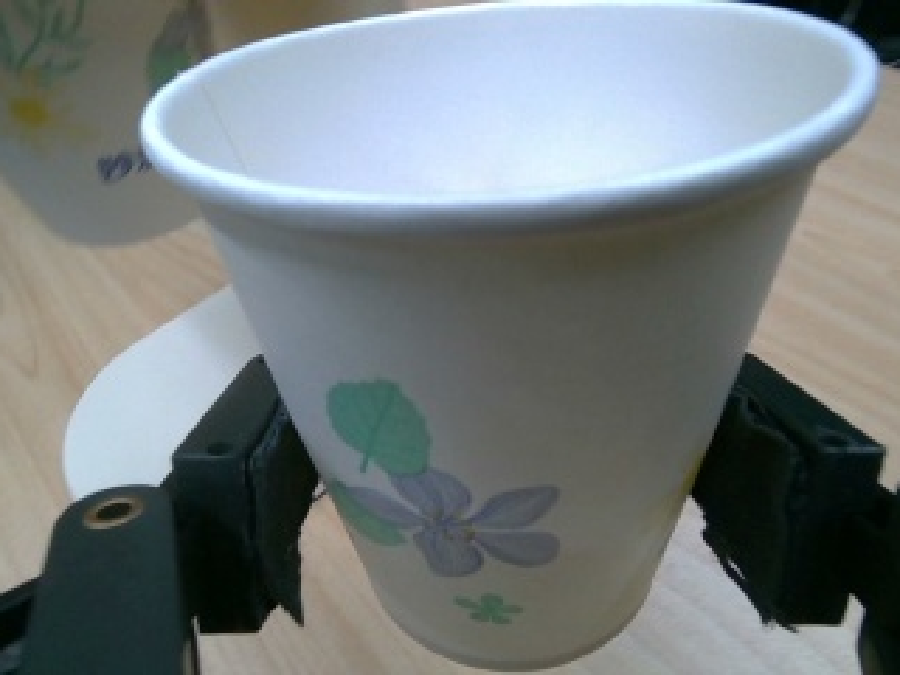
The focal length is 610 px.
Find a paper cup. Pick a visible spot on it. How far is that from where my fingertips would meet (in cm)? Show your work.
Where the fingertips would meet: pixel (494, 384), depth ≈ 11.2 cm
Paper cup: pixel (535, 381), depth ≈ 5.2 cm
Ahead = object depth - fingertip depth = 5.2 - 11.2 = -6.0 cm
Right of the fingertips ≈ -0.1 cm
Down from the fingertips ≈ -0.5 cm
Total distance = √(ahead² + right² + down²) = √((-6.0)² + (-0.1)² + (-0.5)²) = 6.0 cm
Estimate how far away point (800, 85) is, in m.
0.064
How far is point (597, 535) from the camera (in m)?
0.070
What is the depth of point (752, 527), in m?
0.079
